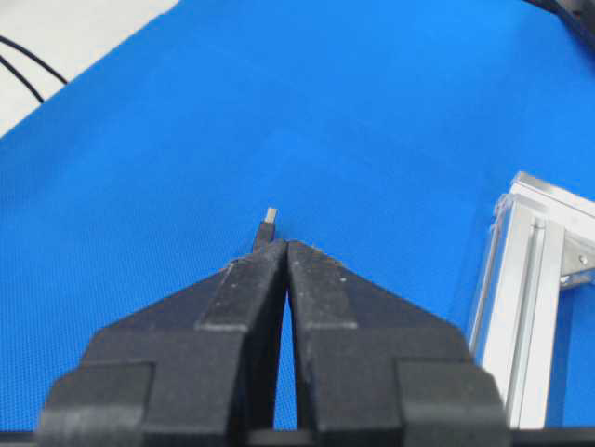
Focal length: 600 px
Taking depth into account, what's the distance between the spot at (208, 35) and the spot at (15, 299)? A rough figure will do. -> approx. 23 cm
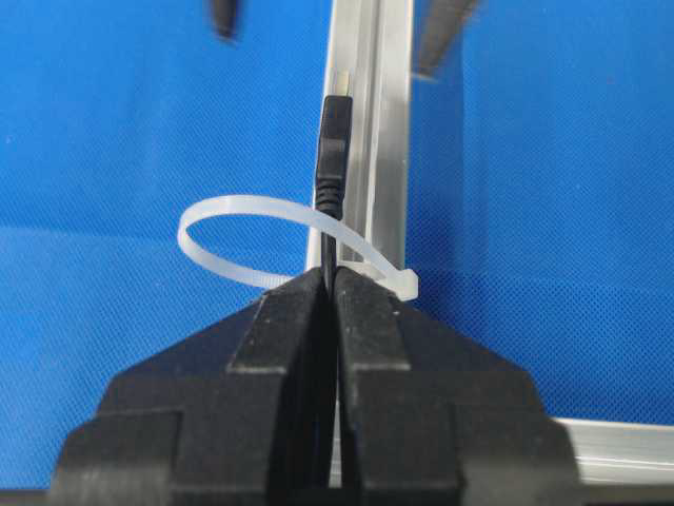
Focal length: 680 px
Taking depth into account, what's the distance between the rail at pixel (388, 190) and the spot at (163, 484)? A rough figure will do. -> approx. 16 cm
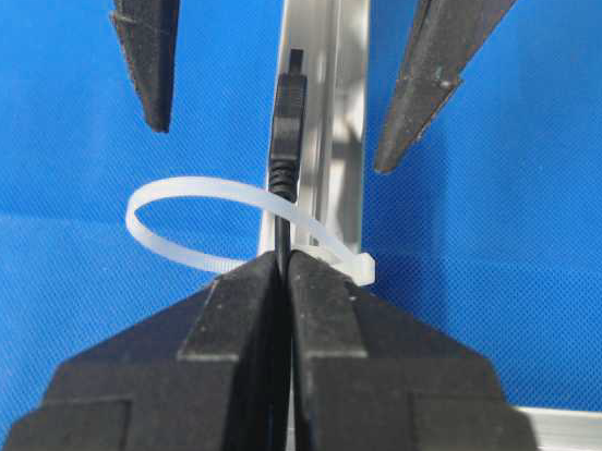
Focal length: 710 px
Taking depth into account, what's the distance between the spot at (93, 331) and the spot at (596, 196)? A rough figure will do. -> approx. 17 cm
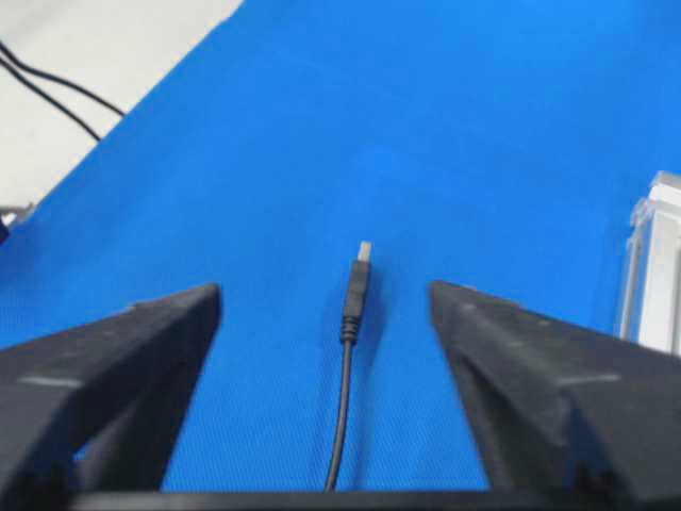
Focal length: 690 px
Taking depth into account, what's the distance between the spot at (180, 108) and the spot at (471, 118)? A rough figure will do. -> approx. 15 cm
